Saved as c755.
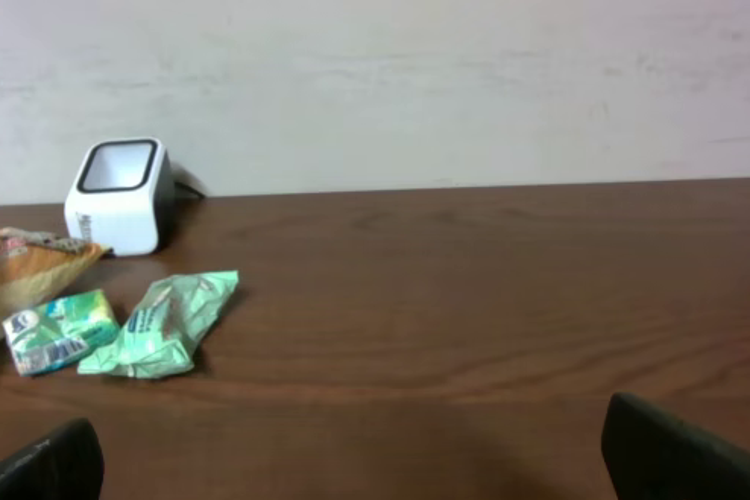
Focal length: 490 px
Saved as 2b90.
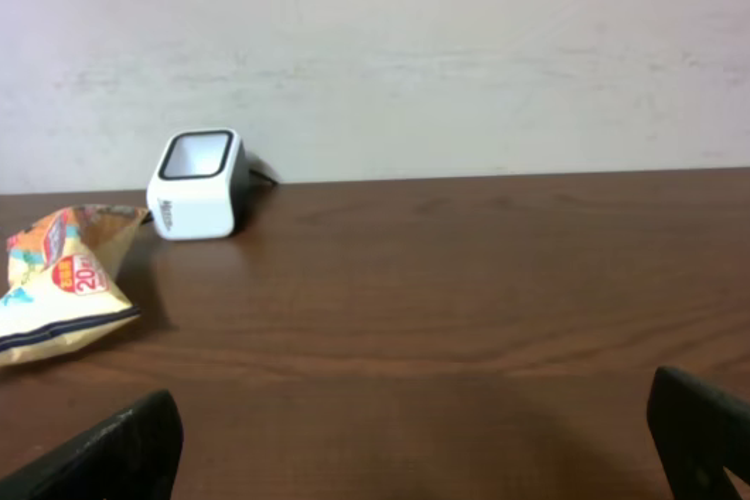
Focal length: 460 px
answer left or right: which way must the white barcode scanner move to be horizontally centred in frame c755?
right
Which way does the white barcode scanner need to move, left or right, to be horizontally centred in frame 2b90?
right
